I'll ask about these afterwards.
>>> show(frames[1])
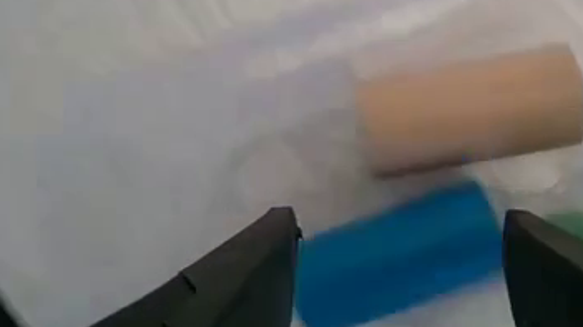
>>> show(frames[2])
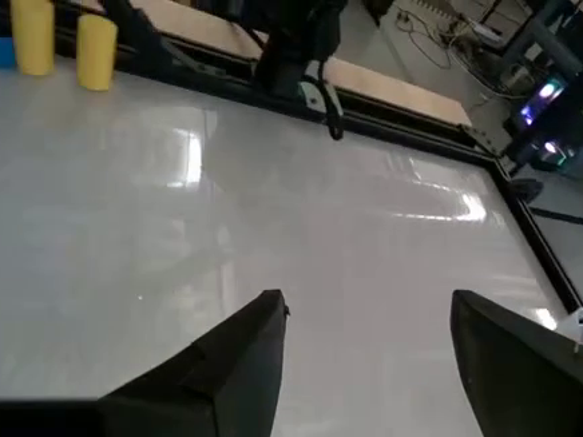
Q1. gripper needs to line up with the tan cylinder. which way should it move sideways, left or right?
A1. left

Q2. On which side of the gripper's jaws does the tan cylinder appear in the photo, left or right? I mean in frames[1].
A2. right

